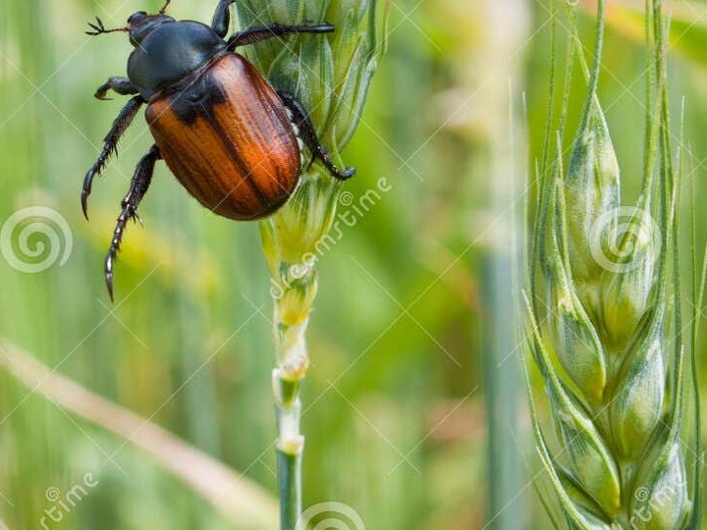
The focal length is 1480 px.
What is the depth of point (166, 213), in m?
0.109
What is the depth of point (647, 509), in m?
0.067
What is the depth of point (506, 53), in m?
0.090
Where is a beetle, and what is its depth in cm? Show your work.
Position in the image: (207, 117)
Endpoints: (141, 15), (267, 213)
Size in the image = √((267 − 141)² + (213 − 15)²) = 235 px
Actual size ≈ 1.4 cm
Distance from the camera = focal length × actual size / size in the image = 1480 × 1.4 / 235 = 8.8 cm
